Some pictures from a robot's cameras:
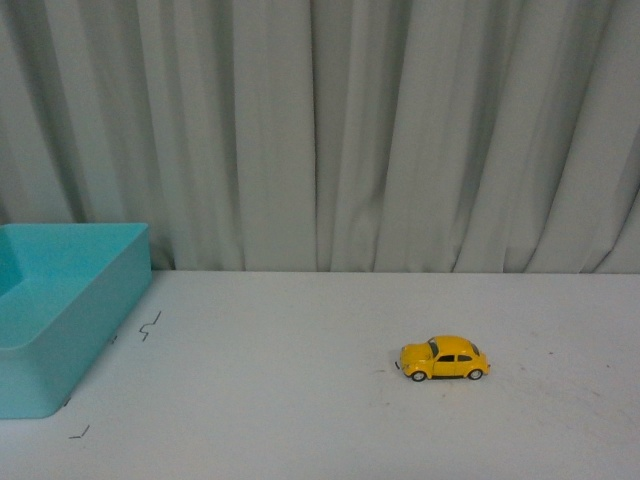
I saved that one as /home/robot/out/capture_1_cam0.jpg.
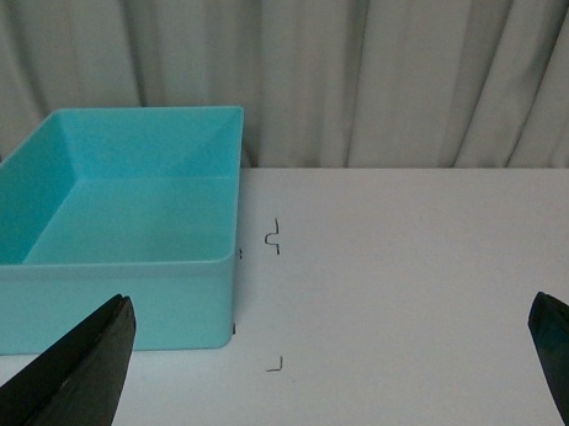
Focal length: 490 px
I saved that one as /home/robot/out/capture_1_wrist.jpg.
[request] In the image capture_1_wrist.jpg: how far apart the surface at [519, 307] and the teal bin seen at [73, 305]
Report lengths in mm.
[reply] 399
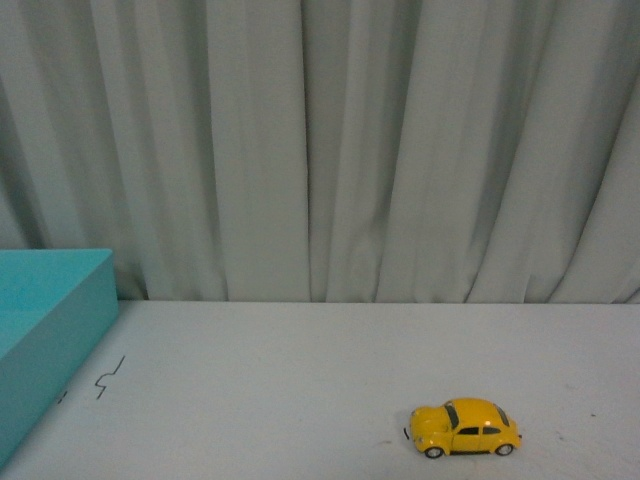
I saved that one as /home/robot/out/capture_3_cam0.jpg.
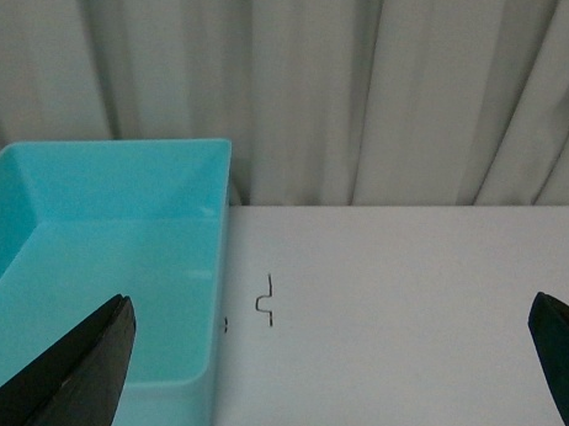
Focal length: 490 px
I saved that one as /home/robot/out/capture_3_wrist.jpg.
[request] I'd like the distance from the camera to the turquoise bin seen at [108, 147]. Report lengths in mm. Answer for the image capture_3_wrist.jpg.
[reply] 495
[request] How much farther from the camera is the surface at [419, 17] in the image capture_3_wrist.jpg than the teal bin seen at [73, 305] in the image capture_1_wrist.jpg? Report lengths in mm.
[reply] 70
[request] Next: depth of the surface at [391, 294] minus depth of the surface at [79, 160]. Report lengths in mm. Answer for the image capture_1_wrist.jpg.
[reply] -149
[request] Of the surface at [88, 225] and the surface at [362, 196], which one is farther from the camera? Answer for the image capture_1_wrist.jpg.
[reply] surface at [362, 196]
